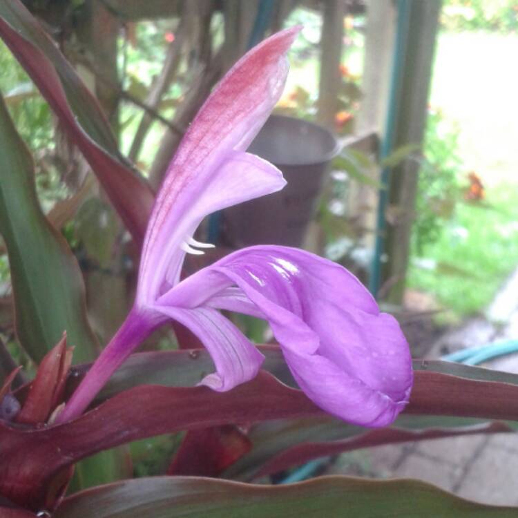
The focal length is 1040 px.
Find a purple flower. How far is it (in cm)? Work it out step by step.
Pixel: (255, 276)
Edges: (188, 130), (346, 420)
Size in the image = sqrt((346 - 188)^2 + (420 - 130)^2) = 330 px
Actual size ≈ 5.8 cm
Depth = focal length * actual size / size in the image = 1040 * 5.8 / 330 = 18.3 cm
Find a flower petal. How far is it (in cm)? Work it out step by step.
Pixel: (211, 156)
Edges: (137, 299), (286, 30)
Size in the image = sqrt((286 - 137)^2 + (299 - 30)^2) = 308 px
Actual size ≈ 5.4 cm
Depth = focal length * actual size / size in the image = 1040 * 5.4 / 308 = 18.2 cm
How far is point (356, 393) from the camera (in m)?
0.17
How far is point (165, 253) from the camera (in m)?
0.19
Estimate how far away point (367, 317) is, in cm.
17.6
